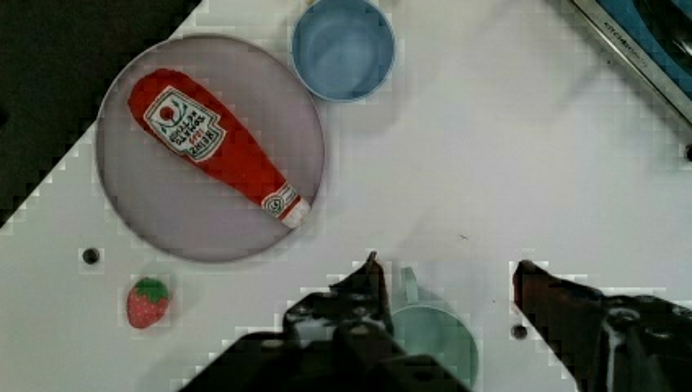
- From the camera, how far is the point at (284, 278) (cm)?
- ~58.1 centimeters
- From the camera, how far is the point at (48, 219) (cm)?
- ~57.2 centimeters
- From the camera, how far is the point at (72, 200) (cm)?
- ~57.2 centimeters
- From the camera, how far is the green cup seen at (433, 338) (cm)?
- ~55.4 centimeters
